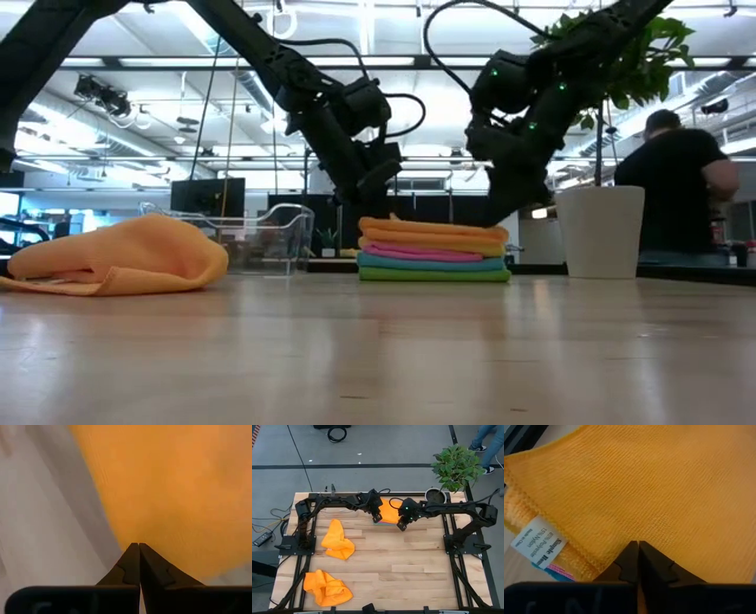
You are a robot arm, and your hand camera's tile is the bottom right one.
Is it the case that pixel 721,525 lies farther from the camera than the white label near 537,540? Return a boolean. true
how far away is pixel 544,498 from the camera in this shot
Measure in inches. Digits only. 4.2
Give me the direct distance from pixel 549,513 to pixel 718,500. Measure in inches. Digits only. 5.0
